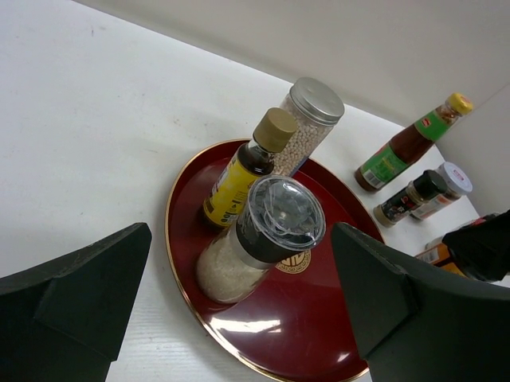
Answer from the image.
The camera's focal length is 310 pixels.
Determine if the end effector, advanced 4.6 centimeters along its pointing direction, would still be short of the grey-lidded jar located at x=280, y=224.
[A] No
[B] Yes
Answer: [A] No
Estimate how far the amber yellow-labelled bottle located at x=250, y=163 sits to the left or right of the gripper tips. Give it in cm.
Answer: 0.6 centimeters to the right
How far should the hand move laterally to line up with the grey-lidded jar located at x=280, y=224?
[A] 2.6 centimeters to the left
[B] 2.6 centimeters to the right
Answer: [B] 2.6 centimeters to the right
How far forward is the amber yellow-labelled bottle located at x=250, y=163, measured from the fingertips along where the gripper points?
[A] 114.1 centimeters
[B] 10.9 centimeters
[C] 23.9 centimeters
[D] 52.2 centimeters
Answer: [B] 10.9 centimeters
